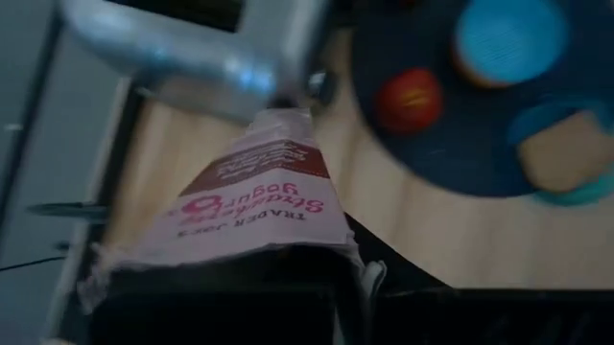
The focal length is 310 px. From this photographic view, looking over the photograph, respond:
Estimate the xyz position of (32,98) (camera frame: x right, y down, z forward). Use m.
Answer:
(-1.187, -0.332, 1.318)

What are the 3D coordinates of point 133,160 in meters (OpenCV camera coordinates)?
(-0.247, -0.021, 0.436)

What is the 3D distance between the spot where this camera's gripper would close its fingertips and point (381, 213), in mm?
321

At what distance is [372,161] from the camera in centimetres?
42.3

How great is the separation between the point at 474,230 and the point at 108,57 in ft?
1.541

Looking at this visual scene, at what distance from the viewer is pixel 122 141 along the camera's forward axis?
43.0 centimetres

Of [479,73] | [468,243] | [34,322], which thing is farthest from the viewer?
[34,322]

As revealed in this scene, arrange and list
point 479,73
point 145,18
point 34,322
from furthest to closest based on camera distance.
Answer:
1. point 34,322
2. point 479,73
3. point 145,18

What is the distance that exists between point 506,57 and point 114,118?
51.2 cm

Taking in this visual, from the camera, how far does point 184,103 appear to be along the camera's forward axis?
0.405 meters

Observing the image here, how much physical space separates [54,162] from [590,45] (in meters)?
1.703

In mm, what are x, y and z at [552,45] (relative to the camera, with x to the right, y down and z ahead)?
(287, -154, 363)

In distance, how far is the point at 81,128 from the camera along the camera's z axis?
129.6 centimetres

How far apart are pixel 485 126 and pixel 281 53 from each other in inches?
12.23

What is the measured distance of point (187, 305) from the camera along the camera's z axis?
3.5cm

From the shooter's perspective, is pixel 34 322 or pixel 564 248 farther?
pixel 34 322

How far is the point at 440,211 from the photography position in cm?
41.4

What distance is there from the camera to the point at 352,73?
432mm

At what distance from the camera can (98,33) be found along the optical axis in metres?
0.273

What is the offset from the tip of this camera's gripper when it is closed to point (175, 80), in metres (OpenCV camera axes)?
(-0.145, -0.115, 0.202)

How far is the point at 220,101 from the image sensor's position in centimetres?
34.4

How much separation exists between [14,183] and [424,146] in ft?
5.432

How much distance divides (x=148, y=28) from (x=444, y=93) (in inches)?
14.24

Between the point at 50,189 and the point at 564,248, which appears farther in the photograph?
the point at 50,189

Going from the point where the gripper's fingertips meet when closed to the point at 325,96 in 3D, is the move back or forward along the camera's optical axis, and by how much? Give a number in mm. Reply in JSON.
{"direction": "forward", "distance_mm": 249}

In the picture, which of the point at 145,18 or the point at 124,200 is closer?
the point at 145,18

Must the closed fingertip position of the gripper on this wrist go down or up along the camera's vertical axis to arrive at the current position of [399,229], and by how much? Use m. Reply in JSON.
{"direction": "down", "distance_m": 0.053}
